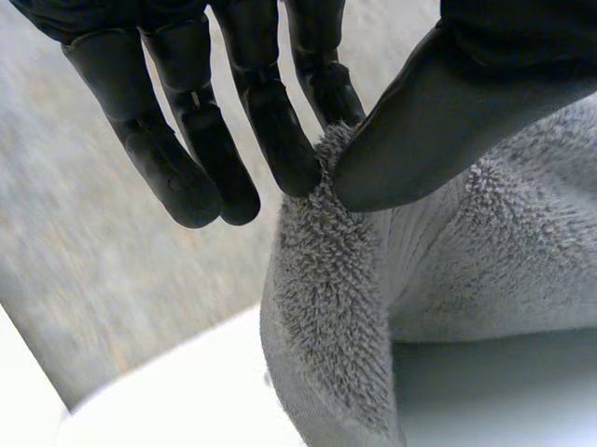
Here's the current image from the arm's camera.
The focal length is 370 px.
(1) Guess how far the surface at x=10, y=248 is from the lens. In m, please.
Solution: 0.50 metres
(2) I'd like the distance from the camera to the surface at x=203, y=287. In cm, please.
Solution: 57 centimetres
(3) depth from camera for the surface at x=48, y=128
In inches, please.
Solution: 20 inches
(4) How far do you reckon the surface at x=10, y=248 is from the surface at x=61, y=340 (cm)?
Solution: 15 centimetres
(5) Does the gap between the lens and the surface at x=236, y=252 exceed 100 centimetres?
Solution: No
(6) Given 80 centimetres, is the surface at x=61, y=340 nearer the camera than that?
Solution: Yes
